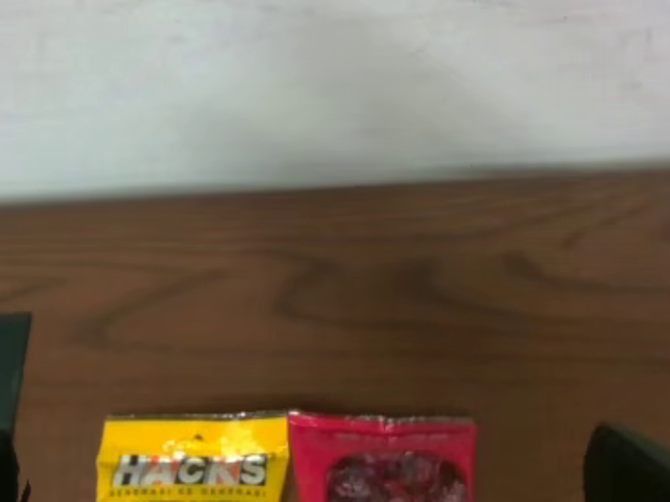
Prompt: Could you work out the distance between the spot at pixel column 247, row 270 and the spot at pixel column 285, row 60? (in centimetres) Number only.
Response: 15

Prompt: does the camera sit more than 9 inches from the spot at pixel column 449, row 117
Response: yes

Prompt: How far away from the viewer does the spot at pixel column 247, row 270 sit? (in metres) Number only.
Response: 0.41

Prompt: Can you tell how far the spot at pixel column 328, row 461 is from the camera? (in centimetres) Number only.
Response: 33

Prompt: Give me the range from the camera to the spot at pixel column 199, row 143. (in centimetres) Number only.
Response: 43

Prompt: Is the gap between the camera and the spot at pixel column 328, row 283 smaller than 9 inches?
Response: no

